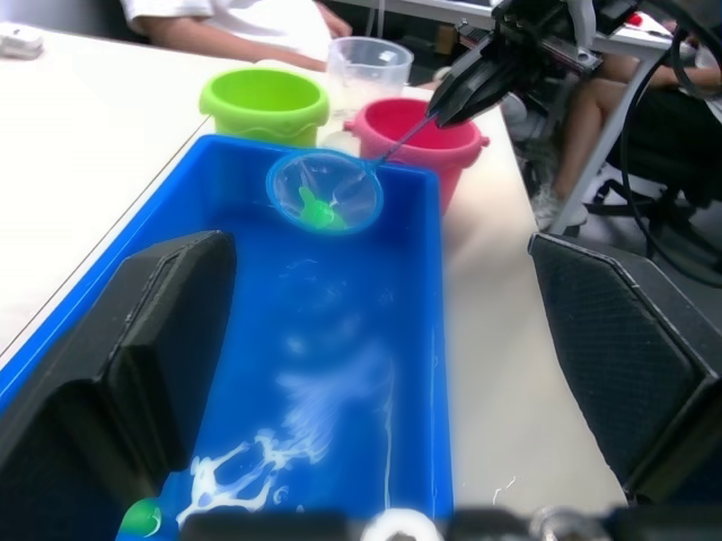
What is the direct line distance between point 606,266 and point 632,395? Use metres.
0.020 meters
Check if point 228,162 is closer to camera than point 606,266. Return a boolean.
false
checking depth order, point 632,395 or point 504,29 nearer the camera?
point 632,395
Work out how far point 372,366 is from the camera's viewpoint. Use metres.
0.269 meters
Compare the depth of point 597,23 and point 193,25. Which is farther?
point 193,25
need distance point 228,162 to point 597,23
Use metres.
0.269 meters
